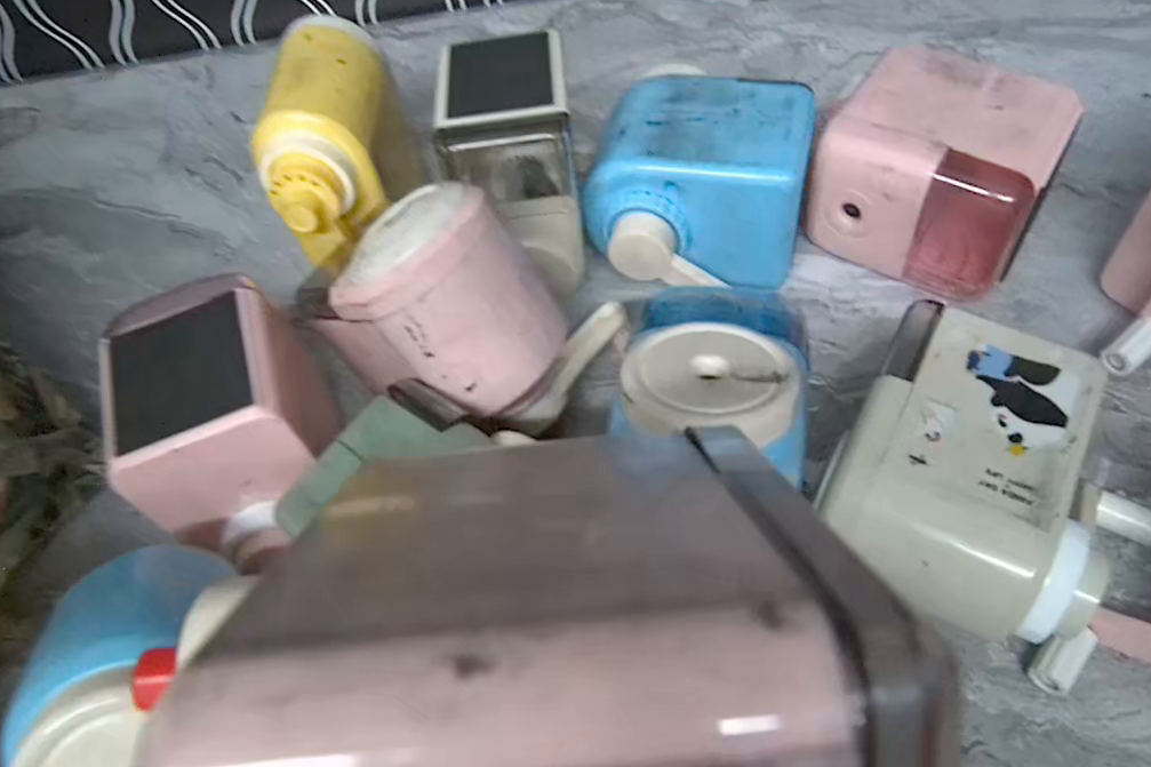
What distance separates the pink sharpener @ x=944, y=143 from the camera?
It's about 10.9 in away.
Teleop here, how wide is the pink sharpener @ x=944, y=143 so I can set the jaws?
Around 3.1 in across.
